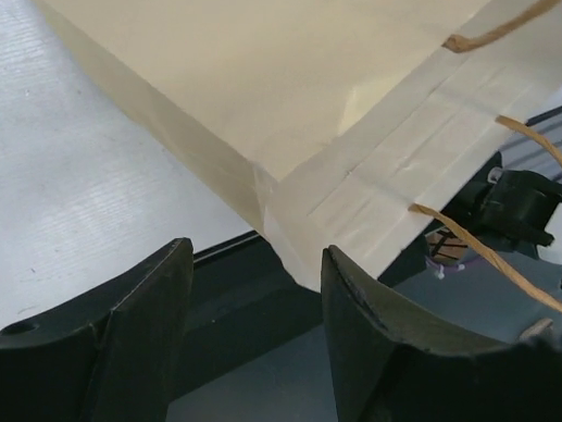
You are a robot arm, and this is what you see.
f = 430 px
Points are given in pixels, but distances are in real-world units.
So how far is pixel (554, 255) from pixel (148, 294)? Use a full sentence.
From pixel (554, 255) to pixel (148, 294) it is 42.8 centimetres.
How far is pixel (146, 190) from me, looking through this camera? Use a full sentence.
The camera's distance to pixel (146, 190) comes out to 38.9 centimetres.
Need depth of pixel (296, 410) from the camera. Use a full sentence.
The camera is separated from pixel (296, 410) by 54.0 centimetres.
From the camera, how far is pixel (554, 255)? Use a full sentence.
Pixel (554, 255) has a depth from the camera of 41.0 centimetres.
How far do you reckon pixel (146, 190) is from pixel (184, 288)? Use a full sentence.
The actual distance between pixel (146, 190) and pixel (184, 288) is close to 27.3 centimetres.
Tell me how far into the scene pixel (325, 224) sits, measured from the camera. Use a full sentence.
Along the camera's viewing axis, pixel (325, 224) is 22.9 centimetres out.
